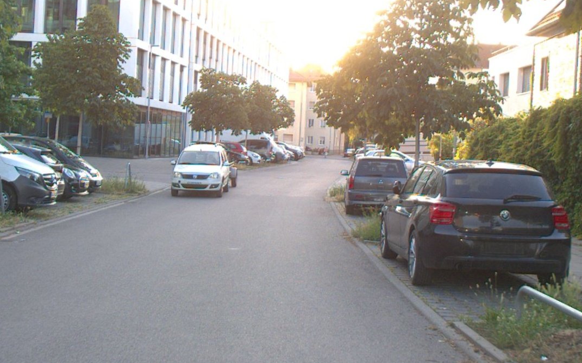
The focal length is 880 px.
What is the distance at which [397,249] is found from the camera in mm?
12480

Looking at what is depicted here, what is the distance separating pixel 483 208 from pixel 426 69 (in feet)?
20.3

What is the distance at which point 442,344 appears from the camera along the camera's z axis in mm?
7298

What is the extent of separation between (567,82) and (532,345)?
24493mm

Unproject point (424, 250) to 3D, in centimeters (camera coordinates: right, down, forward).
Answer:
(152, 76, 1018)

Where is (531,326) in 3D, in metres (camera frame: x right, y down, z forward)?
(1.87, 1.08, 7.04)

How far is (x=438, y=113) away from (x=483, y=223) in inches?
259

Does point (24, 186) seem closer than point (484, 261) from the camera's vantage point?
No

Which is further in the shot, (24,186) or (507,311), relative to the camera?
(24,186)

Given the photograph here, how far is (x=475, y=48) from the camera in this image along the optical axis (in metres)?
16.2

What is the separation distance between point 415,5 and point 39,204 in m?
8.12

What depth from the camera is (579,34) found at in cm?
734

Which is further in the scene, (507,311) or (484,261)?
(484,261)

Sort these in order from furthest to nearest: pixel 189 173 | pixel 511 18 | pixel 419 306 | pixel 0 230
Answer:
pixel 189 173, pixel 0 230, pixel 419 306, pixel 511 18

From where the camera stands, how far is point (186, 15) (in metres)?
65.9

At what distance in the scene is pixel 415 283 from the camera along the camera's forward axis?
412 inches

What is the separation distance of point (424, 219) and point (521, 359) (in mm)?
3506

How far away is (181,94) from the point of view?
67.5 metres

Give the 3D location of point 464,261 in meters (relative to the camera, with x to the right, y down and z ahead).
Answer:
(1.90, 0.84, 9.84)

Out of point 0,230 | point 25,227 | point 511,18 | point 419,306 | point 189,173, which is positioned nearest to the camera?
point 511,18

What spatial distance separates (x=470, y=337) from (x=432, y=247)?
236cm

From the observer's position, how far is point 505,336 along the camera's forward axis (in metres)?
7.22

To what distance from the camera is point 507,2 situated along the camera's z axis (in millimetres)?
7125
